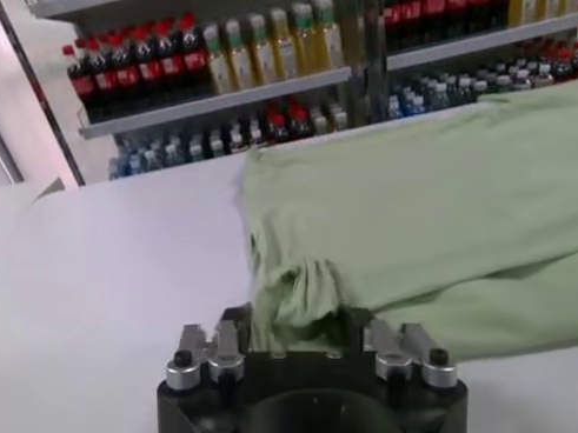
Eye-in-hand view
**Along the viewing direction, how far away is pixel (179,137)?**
136.2 centimetres

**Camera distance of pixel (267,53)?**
117.6 centimetres

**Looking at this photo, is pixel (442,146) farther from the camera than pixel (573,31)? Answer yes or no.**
no

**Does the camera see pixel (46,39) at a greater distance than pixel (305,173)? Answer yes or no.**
yes

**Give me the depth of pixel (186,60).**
115.0 centimetres

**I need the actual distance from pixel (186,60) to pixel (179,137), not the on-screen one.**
29.3 centimetres

